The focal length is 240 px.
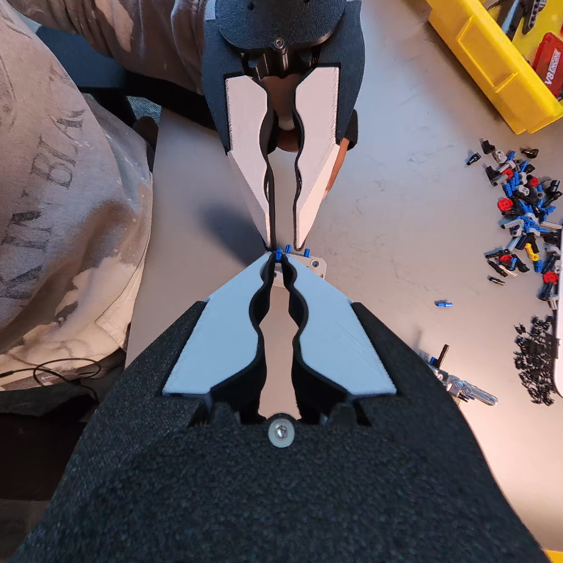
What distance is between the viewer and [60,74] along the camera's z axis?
0.665 feet

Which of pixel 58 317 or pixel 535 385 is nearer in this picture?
pixel 58 317

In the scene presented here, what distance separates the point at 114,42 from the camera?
255 mm

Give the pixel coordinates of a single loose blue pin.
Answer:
[443,303]

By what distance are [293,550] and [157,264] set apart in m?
0.292

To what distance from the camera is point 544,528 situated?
267 millimetres

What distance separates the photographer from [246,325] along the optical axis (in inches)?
3.34

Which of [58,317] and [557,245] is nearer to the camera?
[58,317]

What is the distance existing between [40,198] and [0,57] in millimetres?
92

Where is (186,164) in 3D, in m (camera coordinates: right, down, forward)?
(-0.116, -0.143, 0.288)

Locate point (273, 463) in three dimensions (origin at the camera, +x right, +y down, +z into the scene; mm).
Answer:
(-2, 37, 47)

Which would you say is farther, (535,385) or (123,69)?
(123,69)

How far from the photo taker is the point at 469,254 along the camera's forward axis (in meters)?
0.286

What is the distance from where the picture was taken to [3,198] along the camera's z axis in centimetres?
16.6

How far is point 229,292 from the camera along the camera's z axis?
10.2cm

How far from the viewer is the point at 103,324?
252 mm

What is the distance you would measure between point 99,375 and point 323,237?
0.336 m

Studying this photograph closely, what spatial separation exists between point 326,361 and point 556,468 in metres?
0.409
